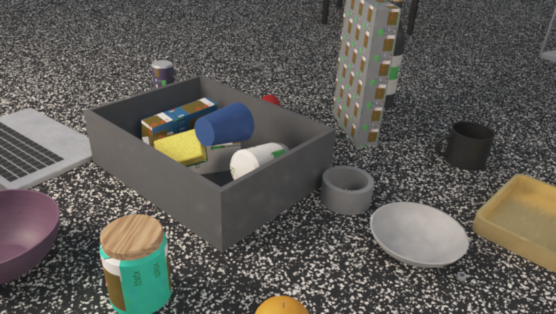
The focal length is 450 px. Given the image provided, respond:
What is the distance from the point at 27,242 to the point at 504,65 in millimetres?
1602

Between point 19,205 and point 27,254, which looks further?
point 19,205

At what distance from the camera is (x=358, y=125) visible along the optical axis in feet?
3.374

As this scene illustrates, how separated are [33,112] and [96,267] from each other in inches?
23.89

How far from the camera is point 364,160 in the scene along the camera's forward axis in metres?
1.009

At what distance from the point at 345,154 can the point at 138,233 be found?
56.4cm

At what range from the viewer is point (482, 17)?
2301mm

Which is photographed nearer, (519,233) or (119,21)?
(519,233)

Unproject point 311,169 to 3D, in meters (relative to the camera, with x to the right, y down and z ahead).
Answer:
(0.064, 0.024, 0.857)

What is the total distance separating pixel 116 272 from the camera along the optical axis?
22.45 inches

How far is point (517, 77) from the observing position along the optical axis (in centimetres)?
153.6

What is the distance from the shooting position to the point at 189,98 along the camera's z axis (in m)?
1.081

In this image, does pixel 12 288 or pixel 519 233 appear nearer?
pixel 12 288

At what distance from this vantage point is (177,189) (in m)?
0.757

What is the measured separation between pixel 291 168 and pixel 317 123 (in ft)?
0.437

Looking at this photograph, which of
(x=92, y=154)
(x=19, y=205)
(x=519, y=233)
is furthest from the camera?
(x=92, y=154)

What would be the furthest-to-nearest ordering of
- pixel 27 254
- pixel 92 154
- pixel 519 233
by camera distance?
pixel 92 154 > pixel 519 233 > pixel 27 254

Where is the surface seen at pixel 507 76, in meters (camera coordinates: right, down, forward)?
(0.783, -0.274, 1.538)

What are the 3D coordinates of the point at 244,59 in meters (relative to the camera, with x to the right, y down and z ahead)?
(-0.118, -0.342, 1.576)

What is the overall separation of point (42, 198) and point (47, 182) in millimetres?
168

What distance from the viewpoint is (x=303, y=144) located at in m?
0.812

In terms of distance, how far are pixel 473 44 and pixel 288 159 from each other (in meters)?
1.428

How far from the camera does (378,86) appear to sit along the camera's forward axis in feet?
3.236
